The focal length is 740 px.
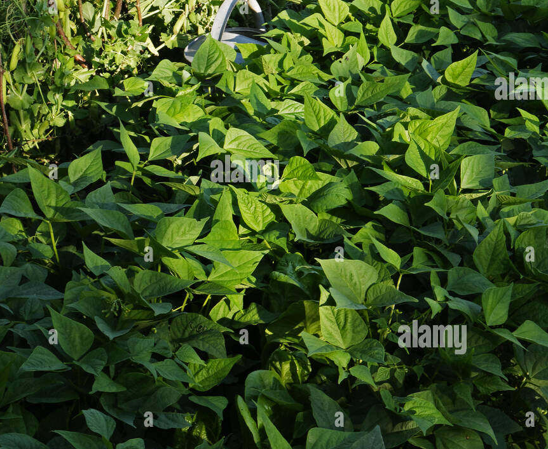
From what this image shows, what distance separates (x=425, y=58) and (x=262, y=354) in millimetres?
1737

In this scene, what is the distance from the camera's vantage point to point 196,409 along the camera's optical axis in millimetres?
1613

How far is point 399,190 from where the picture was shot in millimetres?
2133

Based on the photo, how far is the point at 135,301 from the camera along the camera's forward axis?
1.70 metres

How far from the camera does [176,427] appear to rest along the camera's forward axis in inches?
59.7

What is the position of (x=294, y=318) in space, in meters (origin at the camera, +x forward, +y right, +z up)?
(1.78, 0.05, -0.22)

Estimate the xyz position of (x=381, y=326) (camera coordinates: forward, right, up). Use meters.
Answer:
(1.75, 0.25, -0.24)

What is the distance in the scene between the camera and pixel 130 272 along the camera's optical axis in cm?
185

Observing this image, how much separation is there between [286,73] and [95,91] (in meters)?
0.81

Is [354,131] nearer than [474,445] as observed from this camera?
No

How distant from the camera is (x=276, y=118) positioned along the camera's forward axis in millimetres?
2514

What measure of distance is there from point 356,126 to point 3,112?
4.18ft

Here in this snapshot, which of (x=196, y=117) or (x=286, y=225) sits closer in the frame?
(x=286, y=225)

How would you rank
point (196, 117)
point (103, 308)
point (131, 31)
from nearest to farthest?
point (103, 308), point (196, 117), point (131, 31)

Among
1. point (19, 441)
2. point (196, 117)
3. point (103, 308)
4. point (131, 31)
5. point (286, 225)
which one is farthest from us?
point (131, 31)

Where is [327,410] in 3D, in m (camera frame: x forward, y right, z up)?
(1.58, 0.11, -0.39)

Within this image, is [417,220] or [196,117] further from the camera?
[196,117]

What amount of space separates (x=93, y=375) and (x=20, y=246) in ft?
1.85

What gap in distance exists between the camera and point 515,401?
72.5 inches

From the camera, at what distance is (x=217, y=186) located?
82.6 inches

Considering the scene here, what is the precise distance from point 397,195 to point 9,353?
1.14m

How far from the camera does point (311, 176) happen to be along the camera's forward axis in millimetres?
2138

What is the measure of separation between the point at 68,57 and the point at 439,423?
6.68ft
